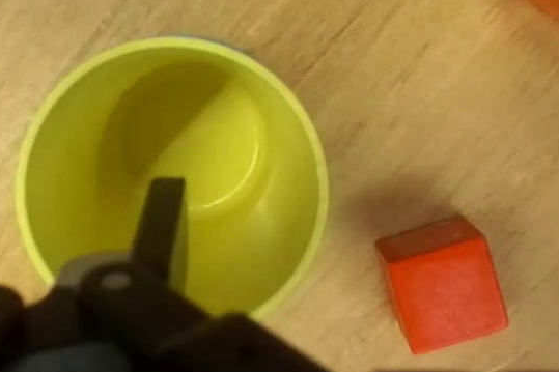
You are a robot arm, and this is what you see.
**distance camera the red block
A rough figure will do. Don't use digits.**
Twenty-seven centimetres.

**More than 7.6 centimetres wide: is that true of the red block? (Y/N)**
N.

